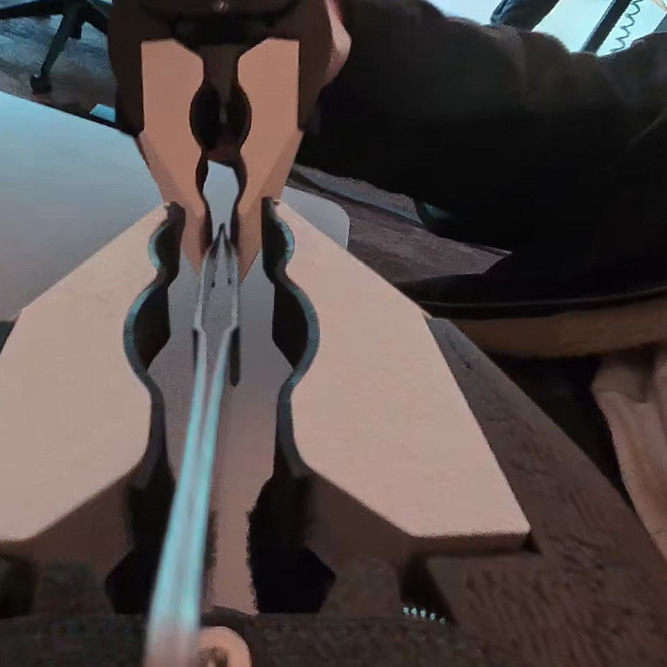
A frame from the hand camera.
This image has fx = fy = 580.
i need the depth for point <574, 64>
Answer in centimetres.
Roughly 38.3 centimetres from the viewpoint.
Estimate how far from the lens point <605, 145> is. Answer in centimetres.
The camera is 39.2 centimetres from point <605, 145>.
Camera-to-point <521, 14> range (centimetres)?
Maybe 293.8 centimetres.
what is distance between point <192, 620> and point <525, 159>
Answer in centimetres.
Roughly 37.6 centimetres.
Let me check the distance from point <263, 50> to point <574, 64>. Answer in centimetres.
I get 24.7 centimetres.
